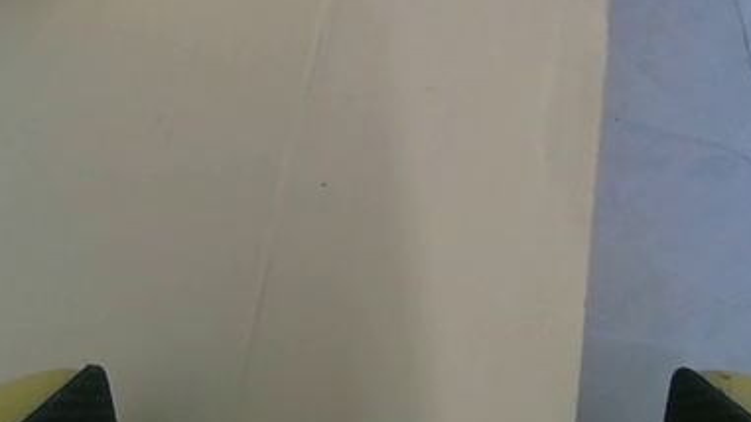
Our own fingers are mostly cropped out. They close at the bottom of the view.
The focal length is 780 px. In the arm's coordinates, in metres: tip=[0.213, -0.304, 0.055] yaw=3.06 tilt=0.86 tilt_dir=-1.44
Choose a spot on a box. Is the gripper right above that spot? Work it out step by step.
Box: pixel (196, 198)
Spot straight below the gripper: (389, 413)
Gap right in the picture ≈ -0.026 m
Gap up in the picture ≈ 0.028 m
Picture right, in the arm's axes = (cos(yaw), sin(yaw)) = (cos(3.06), sin(3.06)) = (-0.997, 0.082)
Picture up, in the arm's axes = (-sin(yaw), cos(yaw)) = (-0.082, -0.997)
Move = gap right · picture right + gap up · picture up = -0.026 · (-0.997, 0.082) + 0.028 · (-0.082, -0.997) = (0.024, -0.030) m
Target = tip + move = (0.213, -0.304) + (0.024, -0.030) = (0.237, -0.334) m
Length of the move = √(0.024² + (-0.030)²) = 0.038 m
Lined up (within 0.02 m)? 0.038 ≥ 0.02, so no
